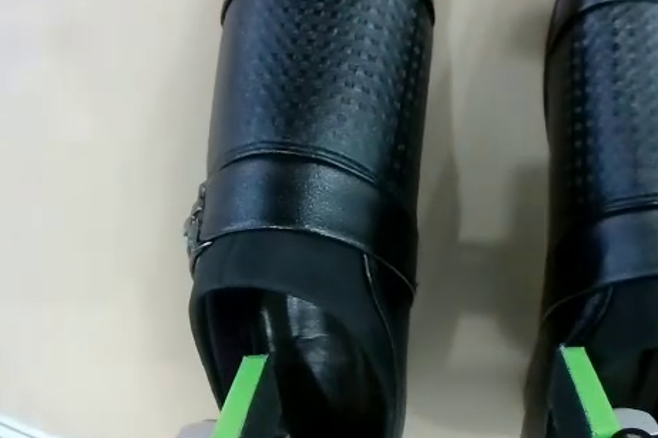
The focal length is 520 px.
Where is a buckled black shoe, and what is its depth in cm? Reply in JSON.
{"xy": [301, 233], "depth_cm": 13.9}
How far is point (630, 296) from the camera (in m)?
0.14
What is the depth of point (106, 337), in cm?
26.2
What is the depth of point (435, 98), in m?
0.21
